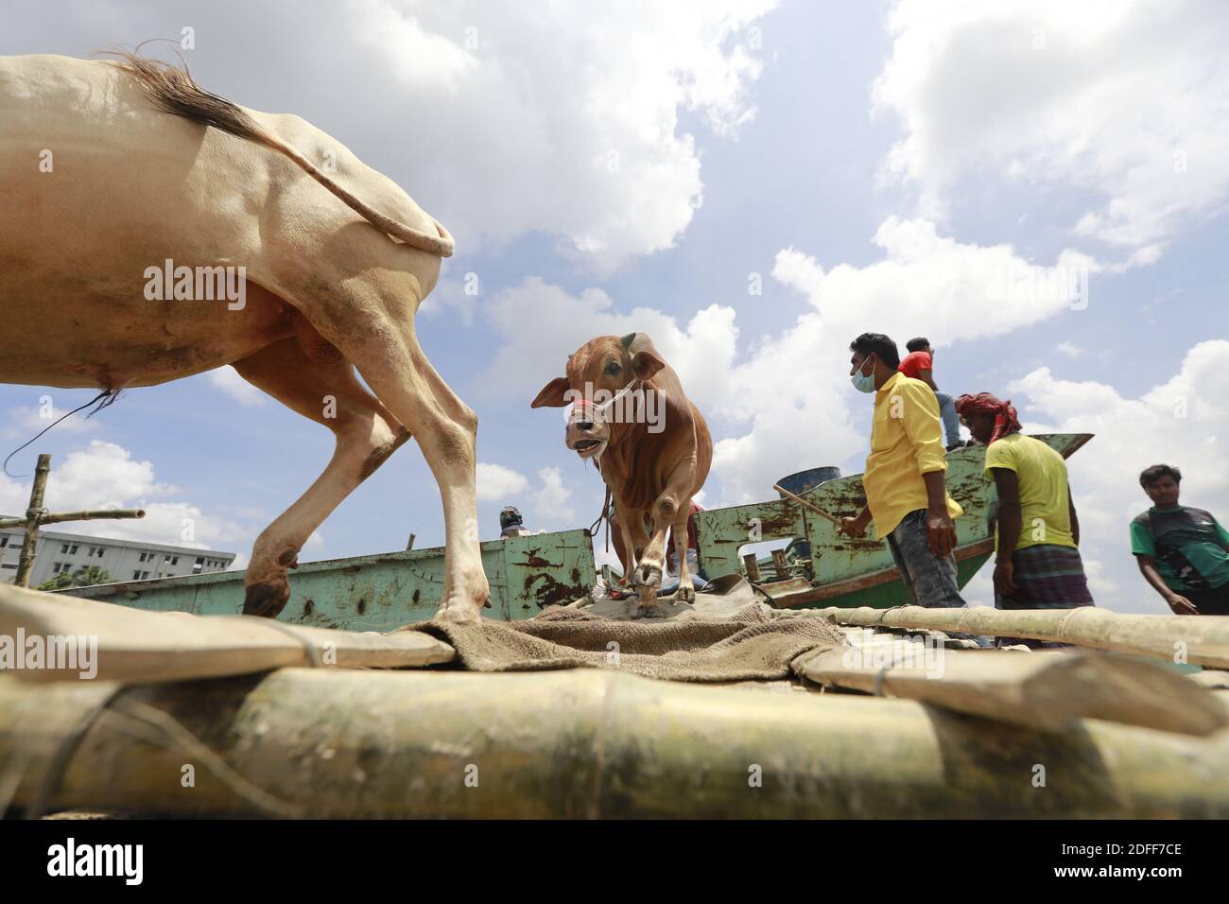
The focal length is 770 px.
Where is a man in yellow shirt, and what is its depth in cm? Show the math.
Pixel: (905, 474)
Endpoints: (877, 334), (932, 604)
Span in the image = sqrt((932 - 877)^2 + (604 - 334)^2) = 276 px
Actual span ≈ 130.2 cm
Depth = focal length * actual span / span in the image = 770 * 130.2 / 276 = 363.2 cm
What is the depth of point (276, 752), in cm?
109.6
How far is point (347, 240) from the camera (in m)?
2.783
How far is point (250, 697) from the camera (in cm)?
113.7
